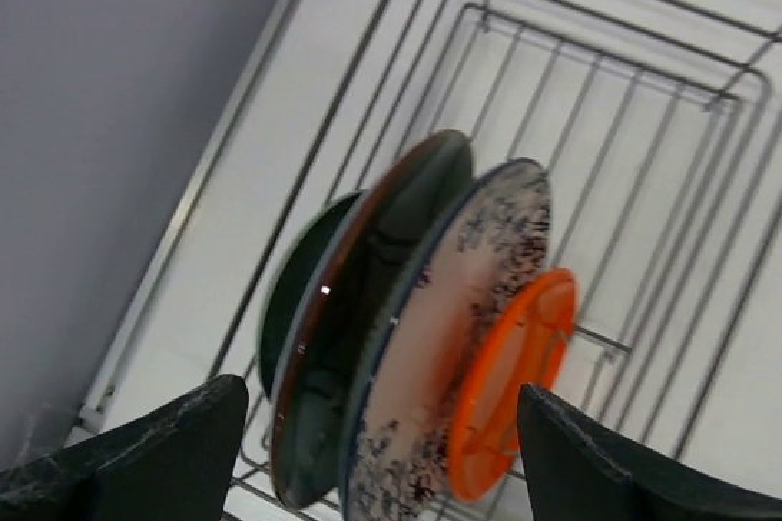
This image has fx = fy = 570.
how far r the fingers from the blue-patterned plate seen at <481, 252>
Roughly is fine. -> Around 17 centimeters, I'd say.
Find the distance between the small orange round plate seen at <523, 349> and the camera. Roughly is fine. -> Somewhere near 30 centimeters.
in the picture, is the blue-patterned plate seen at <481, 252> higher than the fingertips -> Yes.
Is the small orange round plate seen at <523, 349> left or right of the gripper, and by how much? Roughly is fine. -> About 7 centimeters to the right, I think.
